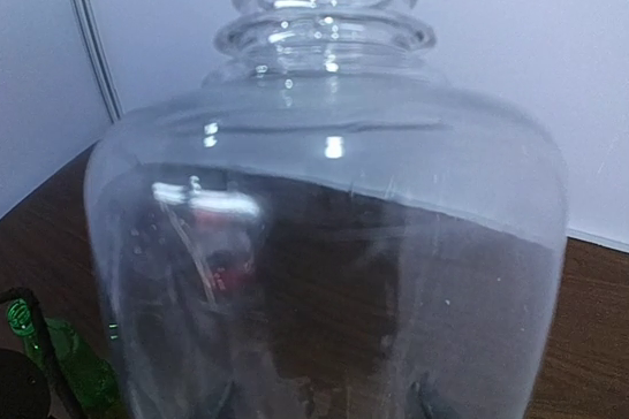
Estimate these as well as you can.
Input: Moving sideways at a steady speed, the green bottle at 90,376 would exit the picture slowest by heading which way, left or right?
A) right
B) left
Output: A) right
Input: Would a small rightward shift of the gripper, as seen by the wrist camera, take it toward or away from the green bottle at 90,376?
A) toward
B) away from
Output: B) away from
